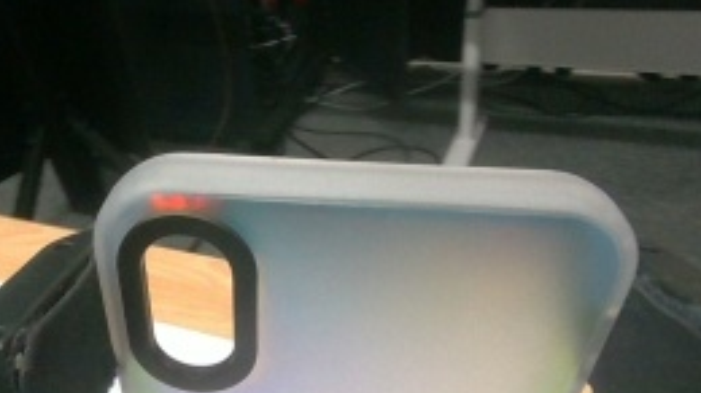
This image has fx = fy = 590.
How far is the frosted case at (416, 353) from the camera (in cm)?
8.0
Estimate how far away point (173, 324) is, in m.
0.470
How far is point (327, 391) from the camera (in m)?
0.082
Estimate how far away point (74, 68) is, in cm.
146.2
